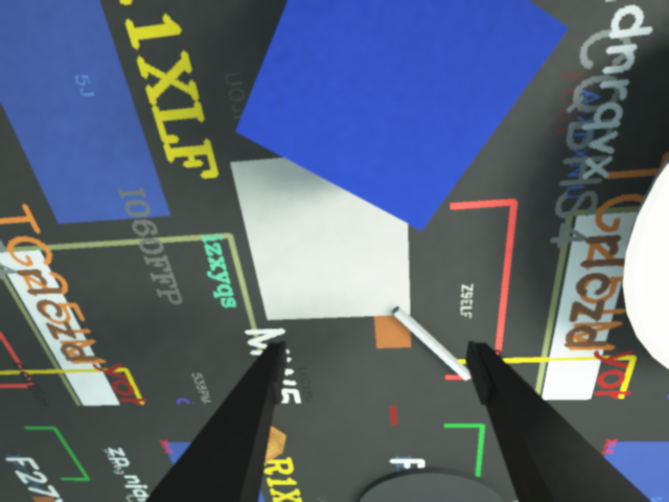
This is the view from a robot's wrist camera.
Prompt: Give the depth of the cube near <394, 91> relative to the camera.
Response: around 0.093 m

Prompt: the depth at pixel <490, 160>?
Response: around 0.153 m

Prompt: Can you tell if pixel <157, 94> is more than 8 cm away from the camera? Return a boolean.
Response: true

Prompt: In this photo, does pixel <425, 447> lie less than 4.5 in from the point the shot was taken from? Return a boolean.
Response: false

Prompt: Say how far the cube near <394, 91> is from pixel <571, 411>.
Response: around 0.202 m

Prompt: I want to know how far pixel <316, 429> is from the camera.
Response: around 0.235 m

